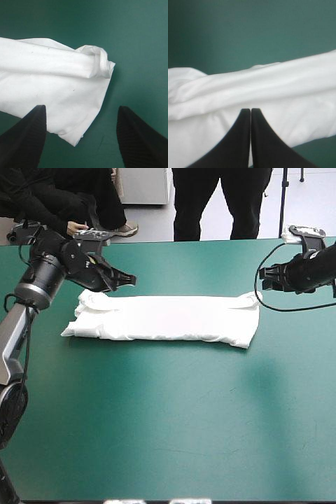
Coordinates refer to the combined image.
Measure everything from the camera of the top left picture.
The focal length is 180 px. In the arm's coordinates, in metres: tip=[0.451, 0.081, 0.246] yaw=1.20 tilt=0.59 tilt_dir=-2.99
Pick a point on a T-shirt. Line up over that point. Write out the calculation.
T-shirt: at (35, 75)
Going straight down, the gripper lands at: (114, 107)
Offset right in the picture ≈ -0.135 m
Offset up in the picture ≈ 0.048 m
Picture right, in the arm's axes = (cos(yaw), sin(yaw)) = (cos(1.20), sin(1.20)) = (0.362, 0.932)
Picture up, in the arm's axes = (-sin(yaw), cos(yaw)) = (-0.932, 0.362)
Move = offset right × picture right + offset up × picture up = -0.135 × (0.362, 0.932) + 0.048 × (-0.932, 0.362) = (-0.094, -0.108) m
New position = tip + move = (0.451, 0.081) + (-0.094, -0.108) = (0.357, -0.027) m
Distance to move = √((-0.094)² + (-0.108)²) = 0.143 m
Lined up already (within 0.02 m)? 0.143 ≥ 0.02, so no
